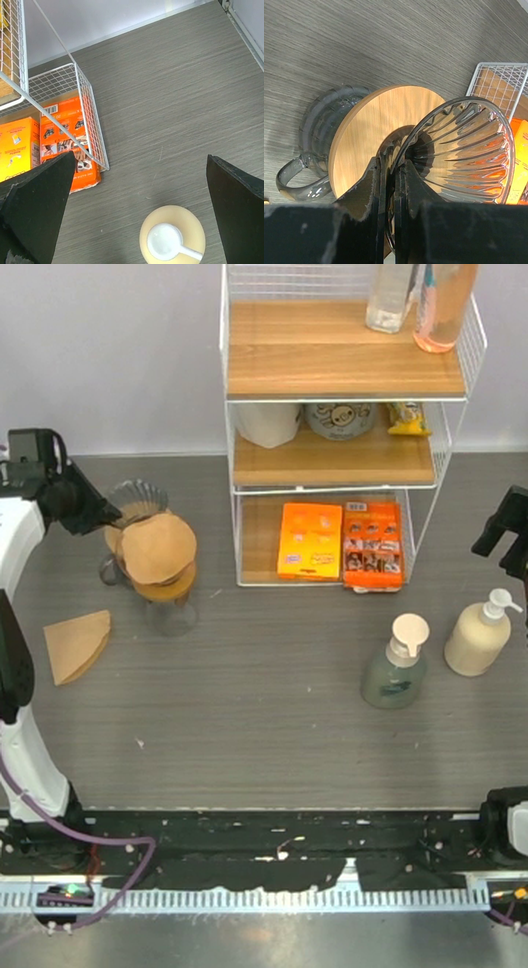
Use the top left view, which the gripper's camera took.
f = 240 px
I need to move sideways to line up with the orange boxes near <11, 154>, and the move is 9 inches to the left.
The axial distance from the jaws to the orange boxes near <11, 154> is 6 inches.
